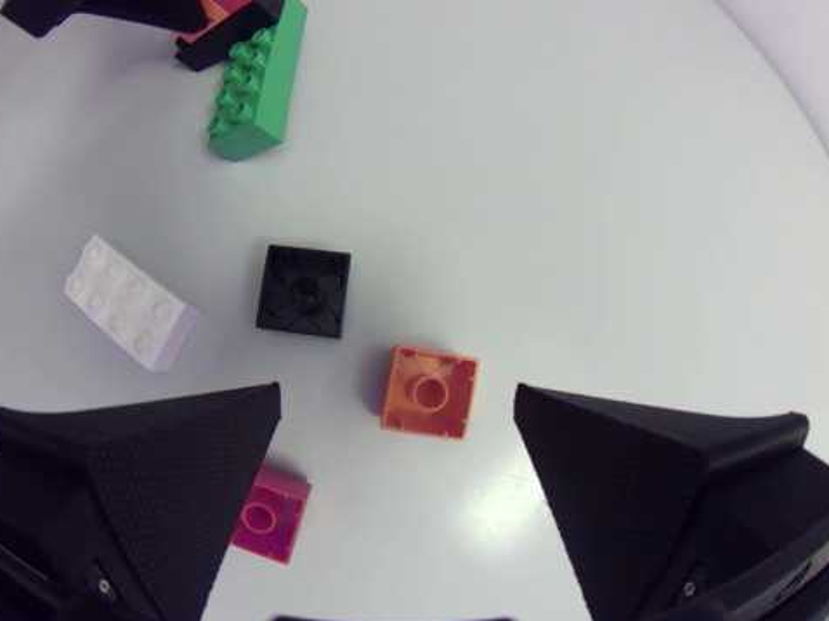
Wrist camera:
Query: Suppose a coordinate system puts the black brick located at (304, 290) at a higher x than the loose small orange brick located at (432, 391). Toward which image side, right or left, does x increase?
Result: Left
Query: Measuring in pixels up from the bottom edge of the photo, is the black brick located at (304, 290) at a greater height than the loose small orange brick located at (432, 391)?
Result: Yes
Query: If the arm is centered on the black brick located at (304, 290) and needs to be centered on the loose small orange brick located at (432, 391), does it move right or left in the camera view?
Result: Right
